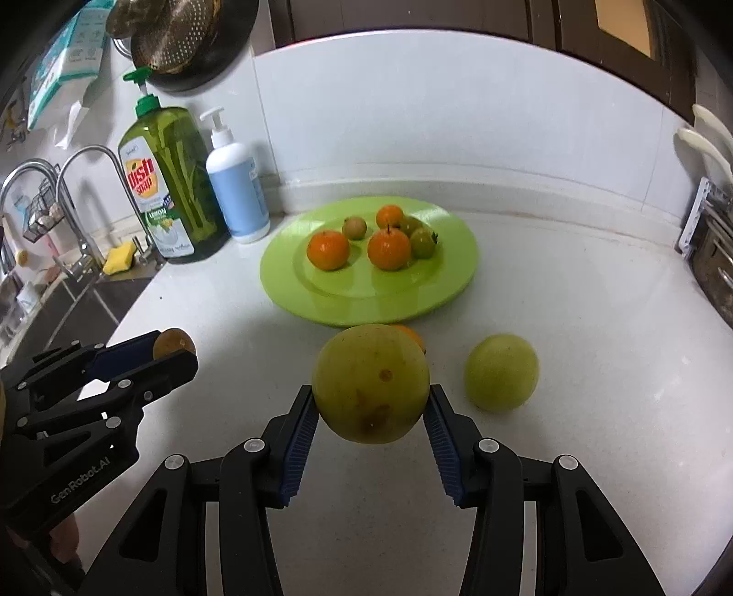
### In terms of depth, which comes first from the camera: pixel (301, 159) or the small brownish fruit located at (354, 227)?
The small brownish fruit located at (354, 227).

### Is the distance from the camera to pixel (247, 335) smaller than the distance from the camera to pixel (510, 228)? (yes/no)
Yes.

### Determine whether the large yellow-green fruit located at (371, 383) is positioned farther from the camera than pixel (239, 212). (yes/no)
No.

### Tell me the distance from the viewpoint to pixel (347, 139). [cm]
31.6 cm.

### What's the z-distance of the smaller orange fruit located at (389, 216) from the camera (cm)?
29.7 cm.

